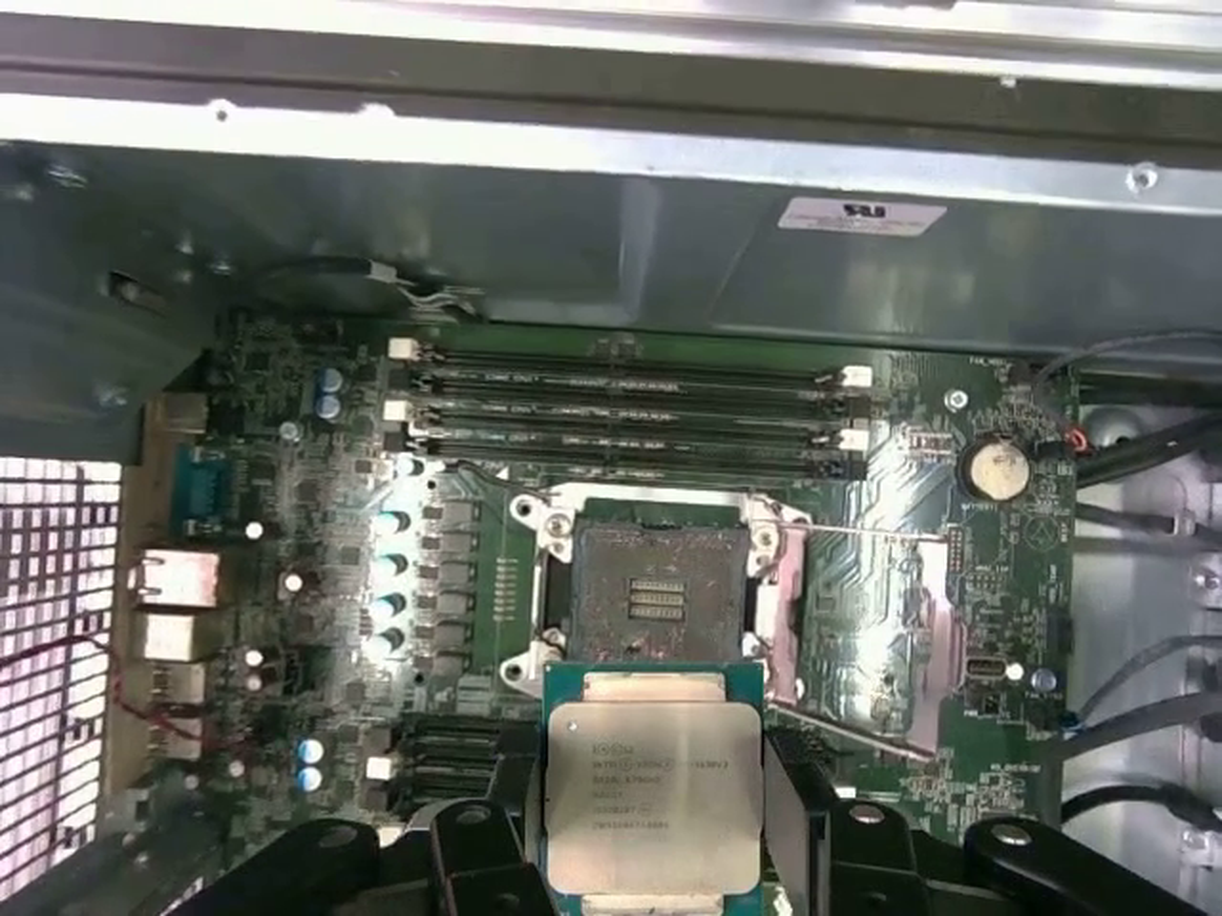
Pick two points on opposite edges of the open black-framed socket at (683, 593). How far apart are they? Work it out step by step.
True span ≈ 5.9 cm
Edge pixels: (570, 588), (746, 597)
Span in the image = √((746 − 570)² + (597 − 588)²) = 176 px
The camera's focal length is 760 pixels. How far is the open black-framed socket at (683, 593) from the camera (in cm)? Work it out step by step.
Depth = focal length × true span / span in the image = 760 × 5.9 / 176 = 25.5 cm
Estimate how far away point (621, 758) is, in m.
0.15
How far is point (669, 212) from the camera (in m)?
0.15
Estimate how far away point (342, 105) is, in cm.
11.2
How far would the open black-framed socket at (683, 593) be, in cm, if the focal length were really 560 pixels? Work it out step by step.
Depth = focal length × true span / span in the image = 560 × 5.9 / 176 = 18.8 cm
